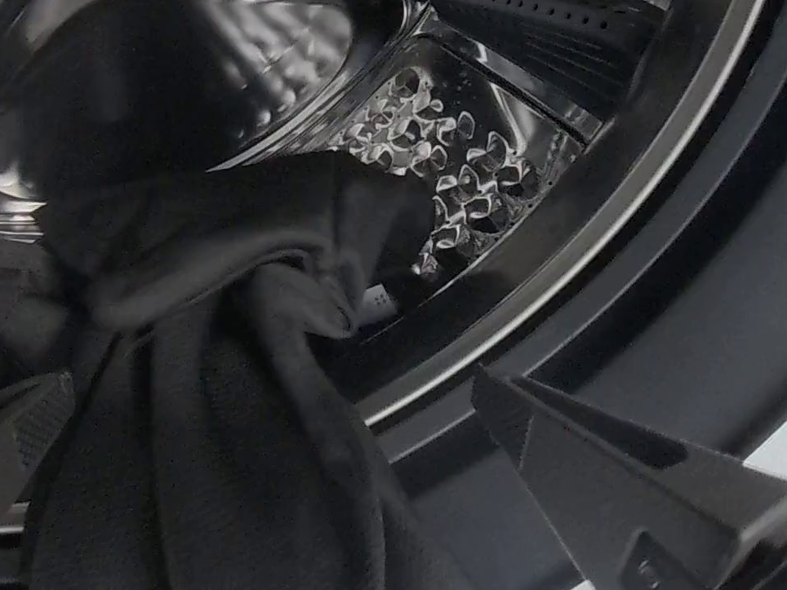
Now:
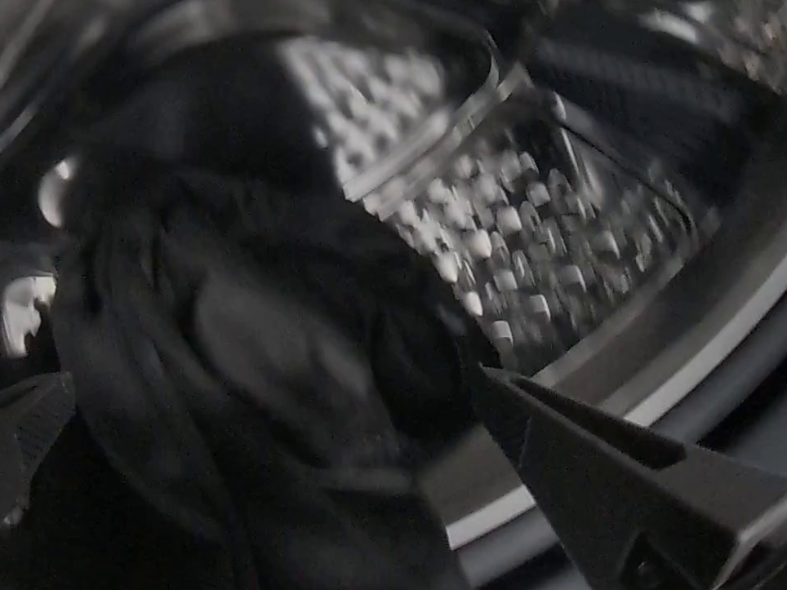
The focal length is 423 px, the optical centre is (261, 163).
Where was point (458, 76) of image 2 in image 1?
[368, 18]
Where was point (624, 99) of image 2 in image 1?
[521, 29]
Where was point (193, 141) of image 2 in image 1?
[114, 92]
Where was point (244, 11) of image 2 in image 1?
out of view
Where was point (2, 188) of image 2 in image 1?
out of view
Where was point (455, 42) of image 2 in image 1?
out of view
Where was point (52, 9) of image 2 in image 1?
out of view
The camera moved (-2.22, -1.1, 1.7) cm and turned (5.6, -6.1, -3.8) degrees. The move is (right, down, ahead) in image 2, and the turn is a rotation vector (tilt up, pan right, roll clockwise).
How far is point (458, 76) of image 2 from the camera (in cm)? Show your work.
In image 1: (368, 18)
Lens distortion: too large to triangulate
Estimated depth ≈ 28.8 cm
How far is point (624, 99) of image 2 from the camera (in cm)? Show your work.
In image 1: (521, 29)
Lens distortion: too large to triangulate
Estimated depth ≈ 18.2 cm
